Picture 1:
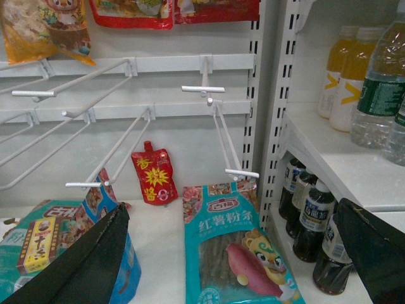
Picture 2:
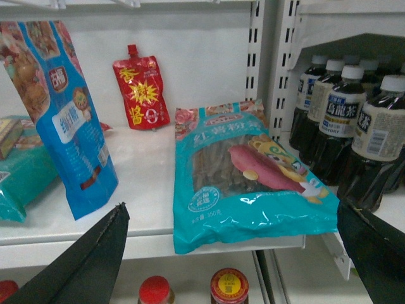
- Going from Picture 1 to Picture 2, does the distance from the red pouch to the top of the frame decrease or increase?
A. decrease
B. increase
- A.
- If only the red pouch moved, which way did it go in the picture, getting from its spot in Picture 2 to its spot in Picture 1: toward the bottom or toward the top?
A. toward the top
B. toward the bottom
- B.
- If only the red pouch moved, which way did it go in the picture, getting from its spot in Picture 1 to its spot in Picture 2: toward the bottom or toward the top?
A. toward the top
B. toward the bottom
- A.
